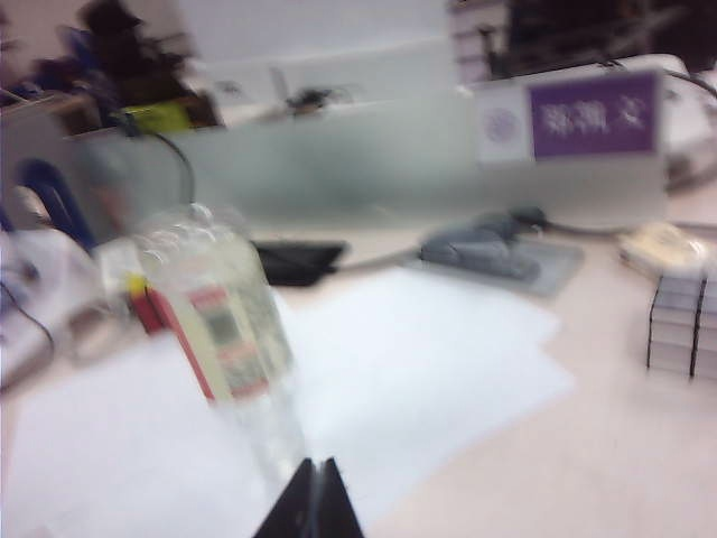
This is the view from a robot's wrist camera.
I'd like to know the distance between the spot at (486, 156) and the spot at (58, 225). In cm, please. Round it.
about 71 centimetres

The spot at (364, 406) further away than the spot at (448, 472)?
yes

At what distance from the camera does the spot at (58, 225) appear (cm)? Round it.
about 85 centimetres

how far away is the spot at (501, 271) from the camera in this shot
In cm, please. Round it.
about 53 centimetres

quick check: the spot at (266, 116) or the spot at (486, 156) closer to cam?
the spot at (486, 156)

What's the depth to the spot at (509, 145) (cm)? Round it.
about 57 centimetres

